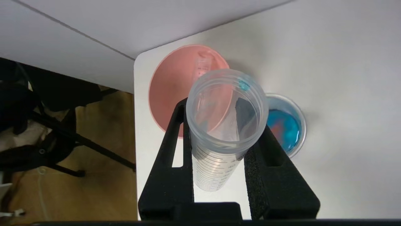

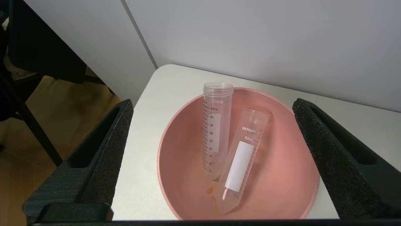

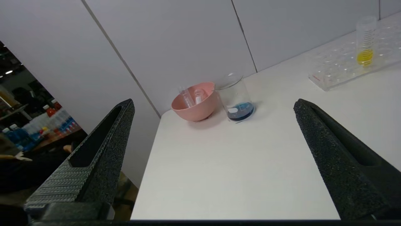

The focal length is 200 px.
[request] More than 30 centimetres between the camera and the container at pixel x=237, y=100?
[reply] Yep
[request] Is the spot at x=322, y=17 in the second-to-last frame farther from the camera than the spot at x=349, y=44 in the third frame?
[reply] Nope
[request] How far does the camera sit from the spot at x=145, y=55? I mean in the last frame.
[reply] 68.1 centimetres
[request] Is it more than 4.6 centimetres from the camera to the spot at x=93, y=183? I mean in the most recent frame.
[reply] Yep
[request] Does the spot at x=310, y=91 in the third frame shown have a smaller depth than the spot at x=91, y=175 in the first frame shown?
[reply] Yep
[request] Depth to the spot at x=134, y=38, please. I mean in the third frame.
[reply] 65.0 centimetres
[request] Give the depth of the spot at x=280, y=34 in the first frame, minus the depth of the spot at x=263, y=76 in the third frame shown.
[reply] -29.7 centimetres
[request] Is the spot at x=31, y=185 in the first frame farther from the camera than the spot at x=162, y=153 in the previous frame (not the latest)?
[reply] Yep
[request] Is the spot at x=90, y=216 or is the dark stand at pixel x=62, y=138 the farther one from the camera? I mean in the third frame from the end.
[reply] The spot at x=90, y=216
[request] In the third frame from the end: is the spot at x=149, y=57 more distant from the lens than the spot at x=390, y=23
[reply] Yep
